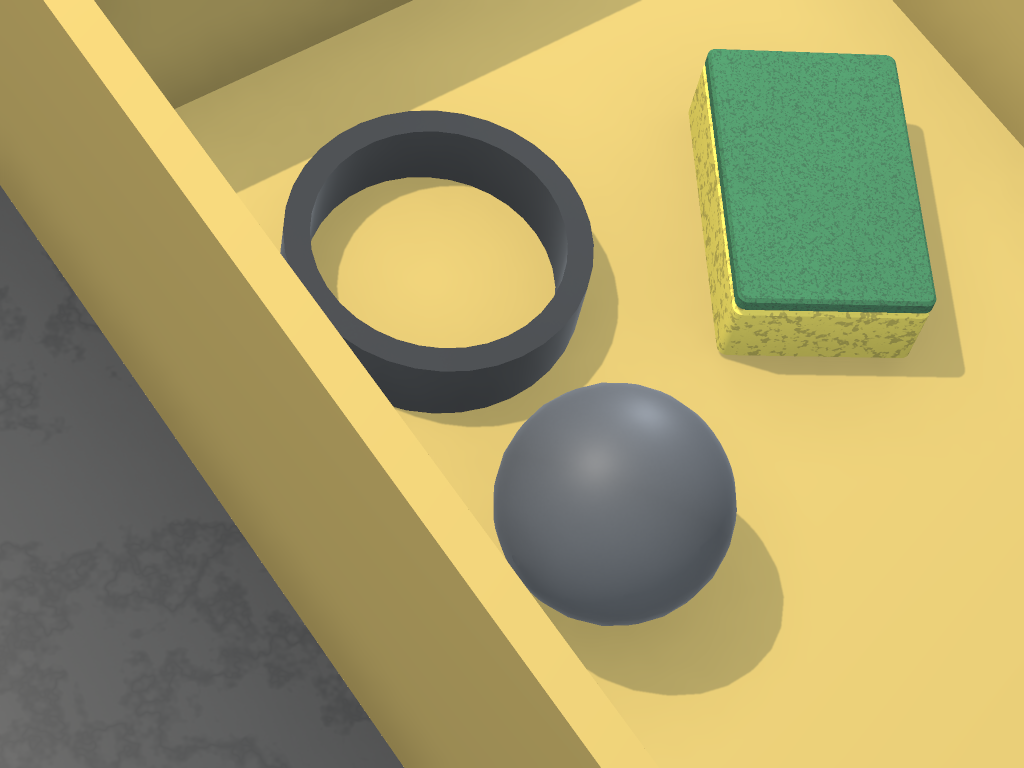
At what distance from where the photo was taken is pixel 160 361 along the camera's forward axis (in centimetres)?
72.6

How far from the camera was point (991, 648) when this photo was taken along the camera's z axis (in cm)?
74.6

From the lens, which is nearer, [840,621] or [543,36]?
[840,621]

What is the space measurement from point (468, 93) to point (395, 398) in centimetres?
11.8

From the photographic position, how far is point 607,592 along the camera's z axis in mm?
690

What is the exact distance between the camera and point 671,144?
821 millimetres

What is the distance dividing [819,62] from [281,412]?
0.778 feet

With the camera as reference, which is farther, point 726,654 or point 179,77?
point 179,77

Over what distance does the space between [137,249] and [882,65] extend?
0.250 metres

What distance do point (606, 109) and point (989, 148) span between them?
12.5 cm

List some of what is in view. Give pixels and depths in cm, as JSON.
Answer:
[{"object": "sponge", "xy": [809, 205], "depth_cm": 77.6}]

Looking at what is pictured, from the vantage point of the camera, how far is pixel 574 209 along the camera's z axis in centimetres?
77.4

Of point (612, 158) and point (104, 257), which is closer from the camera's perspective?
point (104, 257)

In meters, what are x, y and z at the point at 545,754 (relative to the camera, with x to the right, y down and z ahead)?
(0.008, 0.087, 0.609)

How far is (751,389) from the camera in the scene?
77.9cm

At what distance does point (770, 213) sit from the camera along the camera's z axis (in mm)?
773

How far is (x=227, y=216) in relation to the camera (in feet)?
2.113

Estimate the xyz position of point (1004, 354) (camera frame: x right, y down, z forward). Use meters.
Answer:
(0.151, -0.009, 0.798)
